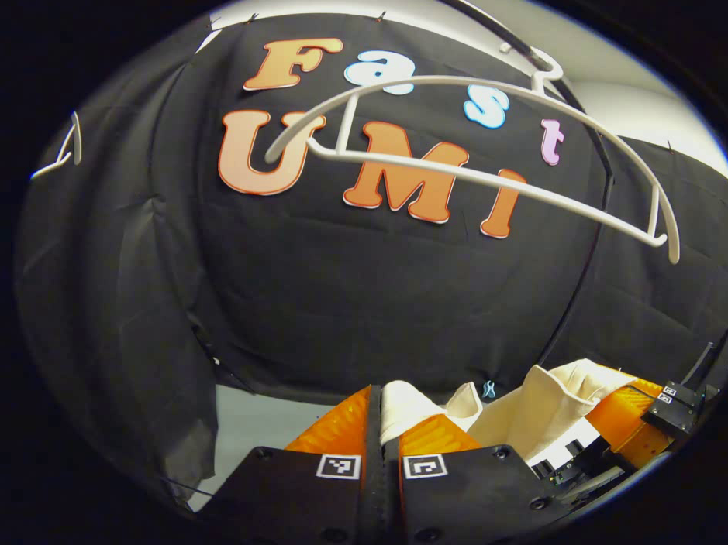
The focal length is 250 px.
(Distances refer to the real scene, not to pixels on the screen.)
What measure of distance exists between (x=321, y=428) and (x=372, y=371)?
3.274 feet

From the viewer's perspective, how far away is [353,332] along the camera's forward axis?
901mm

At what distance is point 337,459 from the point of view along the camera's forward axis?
6.1cm

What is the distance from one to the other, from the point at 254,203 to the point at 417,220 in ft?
1.653

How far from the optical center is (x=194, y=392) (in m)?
0.722

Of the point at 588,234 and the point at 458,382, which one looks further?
the point at 458,382

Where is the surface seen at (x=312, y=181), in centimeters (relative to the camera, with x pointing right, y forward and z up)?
(-15.0, 65.7, 29.5)

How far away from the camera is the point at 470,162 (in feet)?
2.193

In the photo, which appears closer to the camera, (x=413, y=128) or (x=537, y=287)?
(x=413, y=128)

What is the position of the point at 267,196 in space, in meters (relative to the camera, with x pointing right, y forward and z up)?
(-0.290, 0.664, 0.255)

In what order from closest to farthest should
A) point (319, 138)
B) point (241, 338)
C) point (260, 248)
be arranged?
point (319, 138) → point (260, 248) → point (241, 338)

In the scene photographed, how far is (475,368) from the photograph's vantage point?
3.255ft

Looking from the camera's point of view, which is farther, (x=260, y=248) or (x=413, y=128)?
(x=260, y=248)

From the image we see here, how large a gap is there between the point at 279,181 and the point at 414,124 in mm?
441

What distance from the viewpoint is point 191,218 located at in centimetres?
68.5

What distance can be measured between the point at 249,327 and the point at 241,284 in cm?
20.9

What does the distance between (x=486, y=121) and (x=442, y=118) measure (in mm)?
168

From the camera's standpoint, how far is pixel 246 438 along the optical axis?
0.765 m

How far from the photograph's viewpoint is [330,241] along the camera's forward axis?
74.9 centimetres

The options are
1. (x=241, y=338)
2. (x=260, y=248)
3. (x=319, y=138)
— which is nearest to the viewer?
(x=319, y=138)

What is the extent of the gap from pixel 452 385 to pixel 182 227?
4.555 feet

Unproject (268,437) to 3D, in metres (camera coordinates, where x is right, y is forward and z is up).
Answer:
(-0.444, 0.811, -0.825)

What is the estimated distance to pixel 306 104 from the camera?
544 mm
